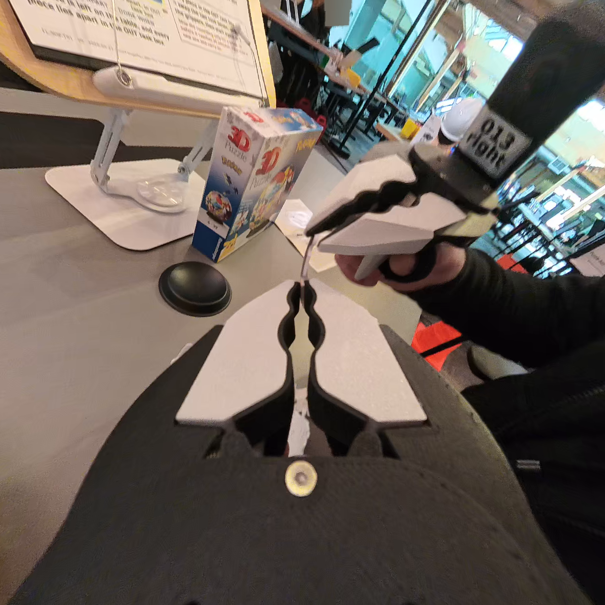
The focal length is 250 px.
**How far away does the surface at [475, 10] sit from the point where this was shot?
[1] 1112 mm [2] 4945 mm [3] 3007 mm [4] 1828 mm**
2

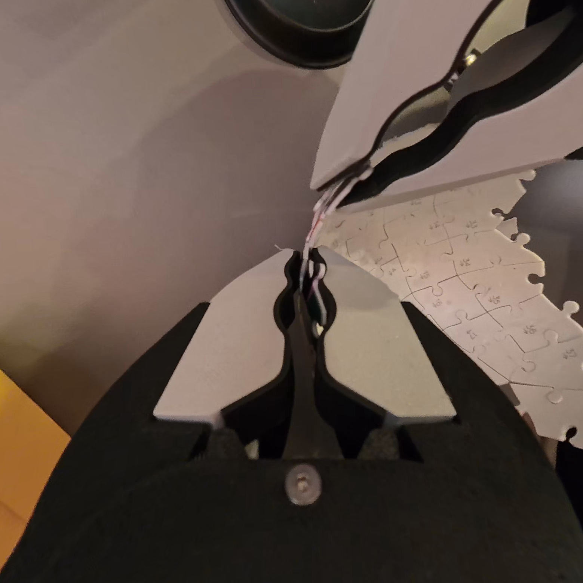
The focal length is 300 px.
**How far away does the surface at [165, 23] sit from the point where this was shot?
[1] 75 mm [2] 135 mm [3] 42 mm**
2

